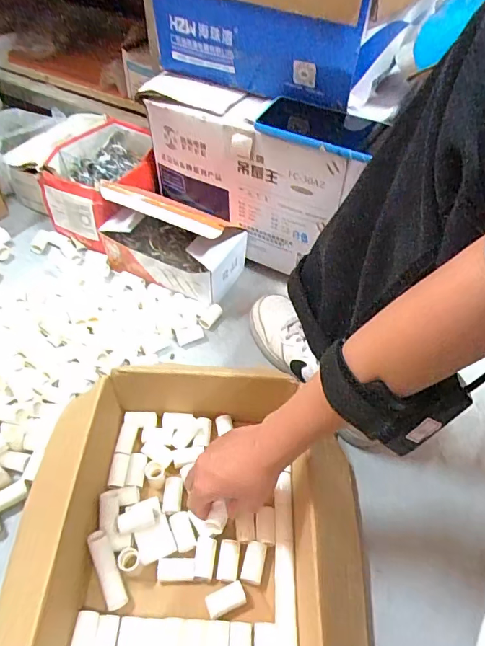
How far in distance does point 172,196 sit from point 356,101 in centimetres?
28.2

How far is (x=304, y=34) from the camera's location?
45.0 cm

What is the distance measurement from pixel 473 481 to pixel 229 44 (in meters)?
0.569

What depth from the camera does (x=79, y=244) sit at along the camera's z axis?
26.66 inches

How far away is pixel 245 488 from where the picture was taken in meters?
0.364

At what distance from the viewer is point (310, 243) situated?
0.584 meters

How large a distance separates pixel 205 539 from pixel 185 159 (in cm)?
46.4

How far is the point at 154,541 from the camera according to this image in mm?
431

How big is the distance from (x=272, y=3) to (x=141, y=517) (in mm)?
549

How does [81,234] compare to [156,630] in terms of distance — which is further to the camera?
[81,234]

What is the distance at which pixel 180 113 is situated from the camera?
21.35 inches

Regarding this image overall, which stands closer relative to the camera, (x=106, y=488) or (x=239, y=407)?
(x=106, y=488)

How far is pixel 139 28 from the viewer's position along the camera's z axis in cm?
63.5

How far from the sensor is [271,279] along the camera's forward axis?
674 mm

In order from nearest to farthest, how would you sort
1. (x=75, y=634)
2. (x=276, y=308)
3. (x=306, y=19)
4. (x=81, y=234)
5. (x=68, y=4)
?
(x=75, y=634), (x=306, y=19), (x=276, y=308), (x=81, y=234), (x=68, y=4)

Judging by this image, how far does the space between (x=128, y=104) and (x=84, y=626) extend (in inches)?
28.73

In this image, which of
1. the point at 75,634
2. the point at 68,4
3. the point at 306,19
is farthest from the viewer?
the point at 68,4

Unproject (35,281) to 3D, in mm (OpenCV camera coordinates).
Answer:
(-303, -61, 633)

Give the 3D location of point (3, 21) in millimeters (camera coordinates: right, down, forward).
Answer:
(-421, -533, 767)

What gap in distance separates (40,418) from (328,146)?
444mm

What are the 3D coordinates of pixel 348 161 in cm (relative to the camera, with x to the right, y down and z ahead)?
(11.6, -17.7, 47.4)

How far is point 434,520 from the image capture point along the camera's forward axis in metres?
0.466

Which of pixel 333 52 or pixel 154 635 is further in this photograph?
pixel 333 52
